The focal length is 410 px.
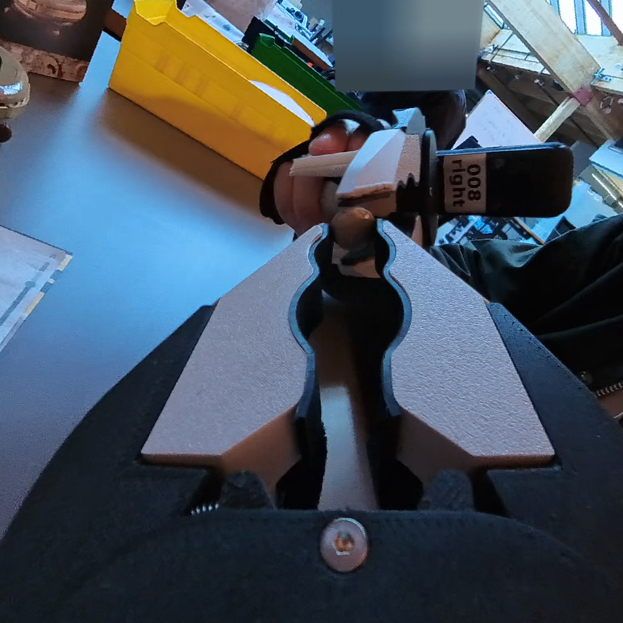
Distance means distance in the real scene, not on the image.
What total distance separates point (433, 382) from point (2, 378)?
0.198m

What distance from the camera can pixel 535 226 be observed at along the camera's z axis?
13.459ft

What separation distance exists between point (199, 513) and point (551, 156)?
0.250 meters

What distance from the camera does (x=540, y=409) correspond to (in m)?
0.069

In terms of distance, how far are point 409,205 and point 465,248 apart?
0.268 meters

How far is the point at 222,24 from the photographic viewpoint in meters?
1.089

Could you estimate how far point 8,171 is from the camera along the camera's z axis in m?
0.287

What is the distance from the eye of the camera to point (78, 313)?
0.793ft

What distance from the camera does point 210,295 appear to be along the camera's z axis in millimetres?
318

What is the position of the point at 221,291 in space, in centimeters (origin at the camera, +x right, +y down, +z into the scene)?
(-6.8, -1.9, 33.0)

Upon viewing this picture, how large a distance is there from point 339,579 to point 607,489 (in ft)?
0.134

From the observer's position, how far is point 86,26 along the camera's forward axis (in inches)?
15.32

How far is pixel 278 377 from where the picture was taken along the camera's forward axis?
0.264 ft

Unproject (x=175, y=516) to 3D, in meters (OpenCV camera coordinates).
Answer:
(-0.018, 0.028, 0.063)

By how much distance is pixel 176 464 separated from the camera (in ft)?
0.230

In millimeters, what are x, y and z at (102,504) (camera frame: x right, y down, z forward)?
(-29, 27, 66)
